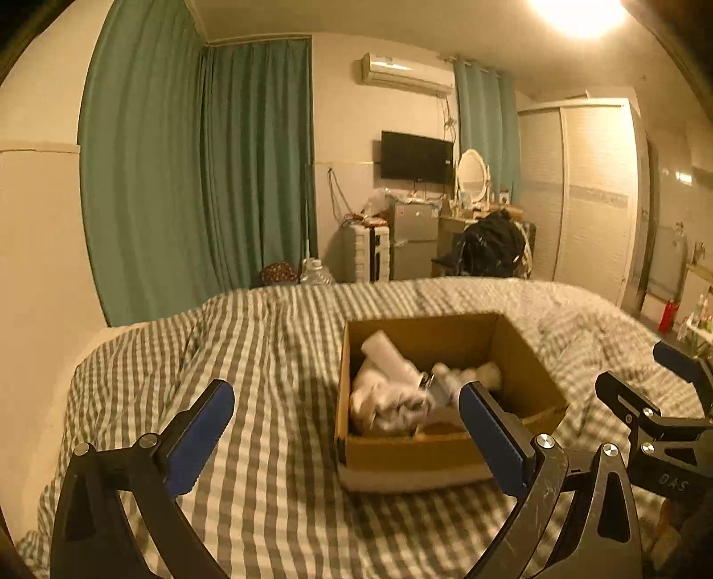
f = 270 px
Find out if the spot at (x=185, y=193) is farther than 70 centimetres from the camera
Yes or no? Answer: yes
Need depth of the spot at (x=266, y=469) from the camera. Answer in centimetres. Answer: 19.8 centimetres
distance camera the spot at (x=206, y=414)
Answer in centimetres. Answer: 8.4 centimetres
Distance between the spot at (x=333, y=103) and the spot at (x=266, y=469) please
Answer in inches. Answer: 98.2 inches
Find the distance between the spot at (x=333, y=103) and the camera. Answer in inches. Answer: 73.9 inches
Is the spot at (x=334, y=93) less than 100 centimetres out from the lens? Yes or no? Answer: no
